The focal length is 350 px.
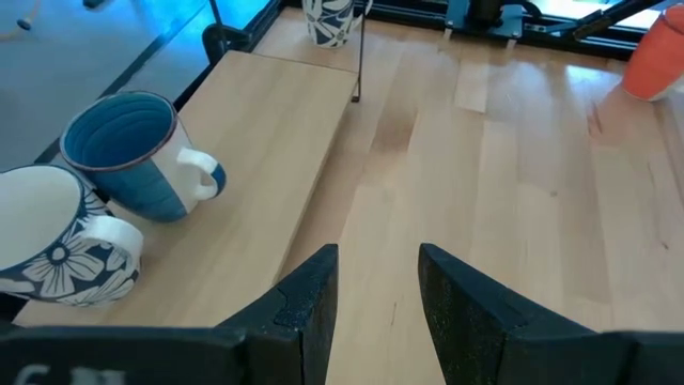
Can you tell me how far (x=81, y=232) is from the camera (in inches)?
8.89

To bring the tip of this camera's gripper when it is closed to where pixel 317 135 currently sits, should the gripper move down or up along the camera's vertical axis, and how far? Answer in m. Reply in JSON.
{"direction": "up", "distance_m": 0.091}

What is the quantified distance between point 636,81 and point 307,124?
49.1cm

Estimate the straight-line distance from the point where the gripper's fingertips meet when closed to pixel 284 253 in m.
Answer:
0.23

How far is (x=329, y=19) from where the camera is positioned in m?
0.53

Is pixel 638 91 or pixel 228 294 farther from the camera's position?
pixel 638 91

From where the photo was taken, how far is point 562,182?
42.9 centimetres

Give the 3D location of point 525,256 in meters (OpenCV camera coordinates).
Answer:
(0.195, 0.065, 0.373)

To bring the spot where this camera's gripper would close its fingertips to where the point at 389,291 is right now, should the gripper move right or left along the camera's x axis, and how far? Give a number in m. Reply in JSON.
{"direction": "right", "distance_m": 0.035}

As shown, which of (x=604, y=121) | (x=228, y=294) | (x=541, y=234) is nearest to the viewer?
(x=228, y=294)

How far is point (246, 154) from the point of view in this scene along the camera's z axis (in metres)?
0.39

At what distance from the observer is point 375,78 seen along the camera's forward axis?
53.8cm

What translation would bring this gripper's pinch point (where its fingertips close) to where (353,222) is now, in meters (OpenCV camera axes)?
(-0.001, 0.011, 0.285)

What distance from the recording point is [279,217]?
34.8 cm

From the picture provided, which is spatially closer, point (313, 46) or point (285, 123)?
point (285, 123)

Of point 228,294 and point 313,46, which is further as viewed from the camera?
point 313,46

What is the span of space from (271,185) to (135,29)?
232.0 centimetres

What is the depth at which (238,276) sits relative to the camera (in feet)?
1.02

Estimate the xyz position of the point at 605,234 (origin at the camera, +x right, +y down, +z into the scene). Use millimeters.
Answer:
(295, 44, 387)

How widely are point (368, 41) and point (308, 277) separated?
1.937ft

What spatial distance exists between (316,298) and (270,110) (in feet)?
1.29

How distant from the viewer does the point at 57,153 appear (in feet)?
4.99

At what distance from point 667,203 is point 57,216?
610mm

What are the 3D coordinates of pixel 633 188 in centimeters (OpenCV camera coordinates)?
(35.7, -0.9, 42.4)

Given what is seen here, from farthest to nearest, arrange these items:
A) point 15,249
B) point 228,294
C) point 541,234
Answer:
point 541,234 → point 228,294 → point 15,249

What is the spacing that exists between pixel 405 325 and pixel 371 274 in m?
0.06

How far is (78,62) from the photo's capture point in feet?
6.21
